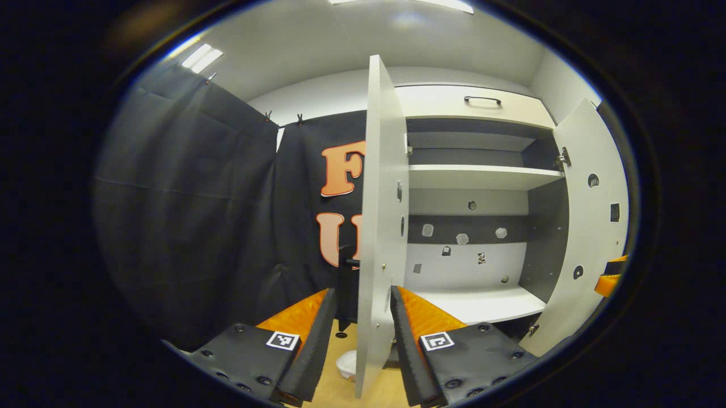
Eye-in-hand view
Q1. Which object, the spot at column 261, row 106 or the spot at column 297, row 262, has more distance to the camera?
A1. the spot at column 261, row 106

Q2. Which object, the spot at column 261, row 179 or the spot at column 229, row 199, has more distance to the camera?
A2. the spot at column 261, row 179

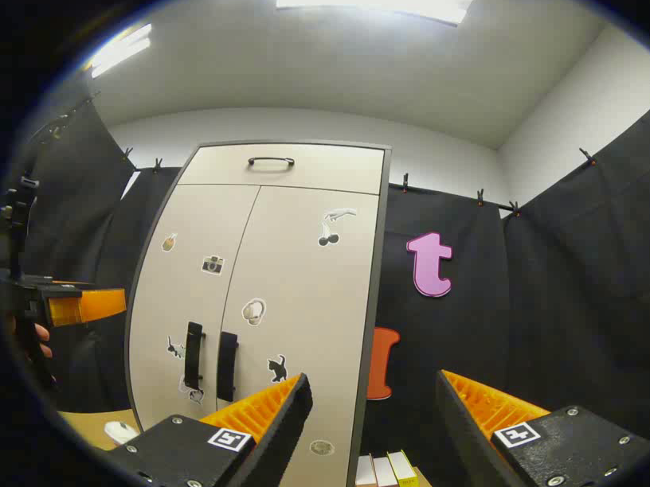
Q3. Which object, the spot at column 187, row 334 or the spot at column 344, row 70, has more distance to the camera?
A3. the spot at column 344, row 70

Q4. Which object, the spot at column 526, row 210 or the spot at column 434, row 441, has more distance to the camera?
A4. the spot at column 526, row 210

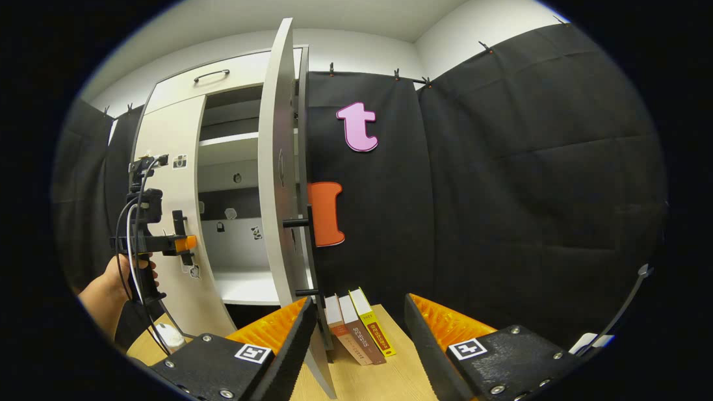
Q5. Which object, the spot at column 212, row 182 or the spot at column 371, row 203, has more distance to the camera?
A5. the spot at column 371, row 203

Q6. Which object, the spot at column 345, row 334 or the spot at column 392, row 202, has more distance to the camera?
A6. the spot at column 392, row 202

